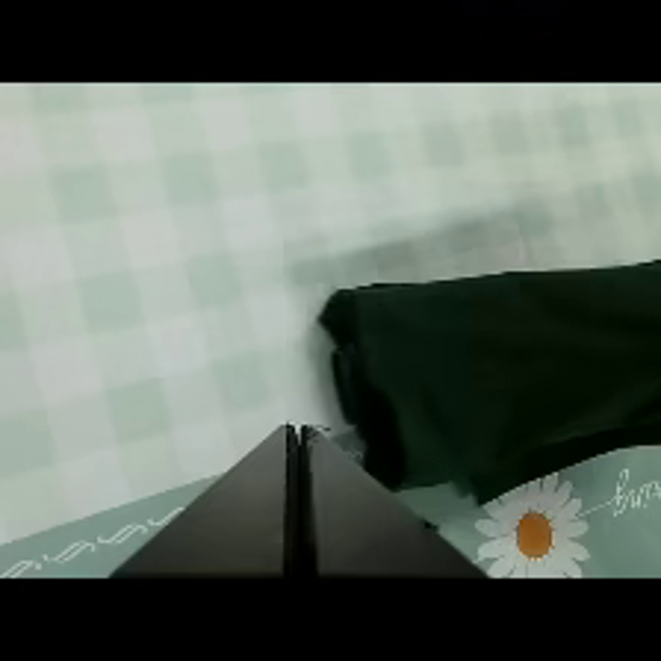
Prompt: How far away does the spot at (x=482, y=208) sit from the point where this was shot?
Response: Somewhere near 24.5 inches.

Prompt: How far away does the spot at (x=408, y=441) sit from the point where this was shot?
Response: Somewhere near 20.4 inches.

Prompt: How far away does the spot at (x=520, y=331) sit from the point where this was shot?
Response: Somewhere near 20.8 inches.

